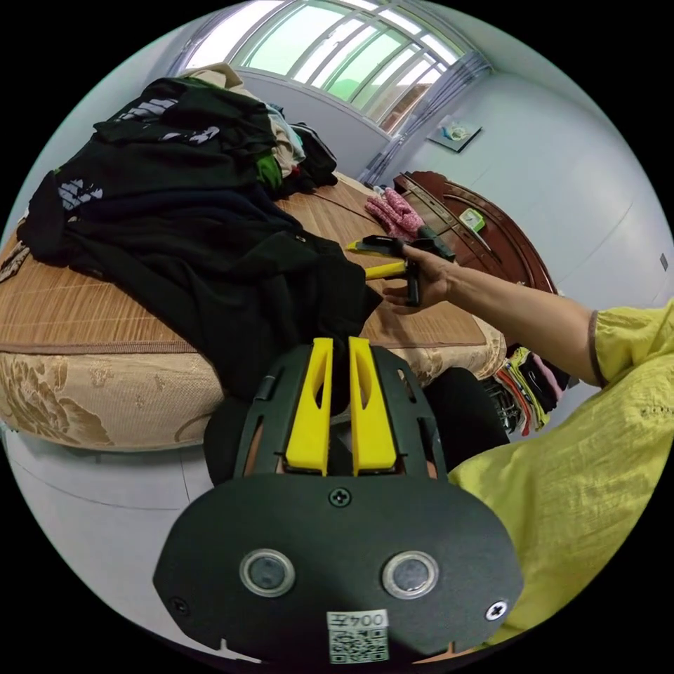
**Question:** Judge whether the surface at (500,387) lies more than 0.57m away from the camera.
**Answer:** Yes.

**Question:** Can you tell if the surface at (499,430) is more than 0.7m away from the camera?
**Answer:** No.

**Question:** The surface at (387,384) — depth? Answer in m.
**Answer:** 0.089m.

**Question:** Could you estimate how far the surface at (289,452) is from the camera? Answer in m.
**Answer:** 0.062m.

